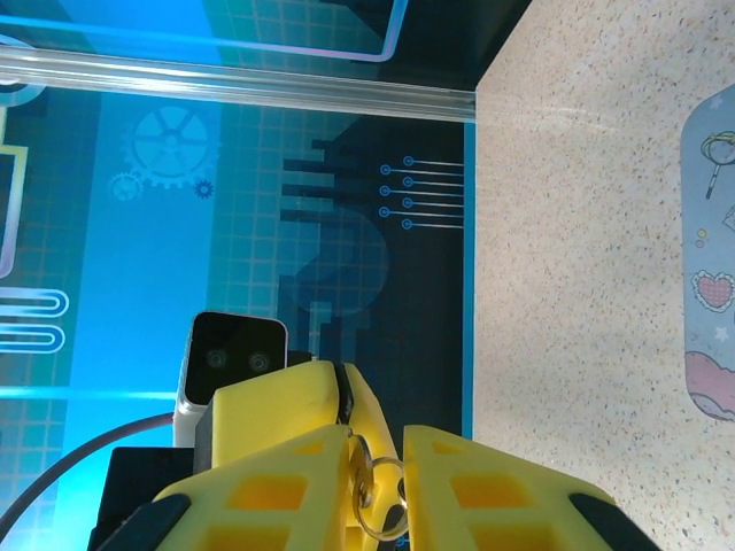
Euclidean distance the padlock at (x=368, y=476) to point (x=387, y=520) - 2 cm
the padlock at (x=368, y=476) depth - 11 cm
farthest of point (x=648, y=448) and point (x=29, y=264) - Point (x=29, y=264)
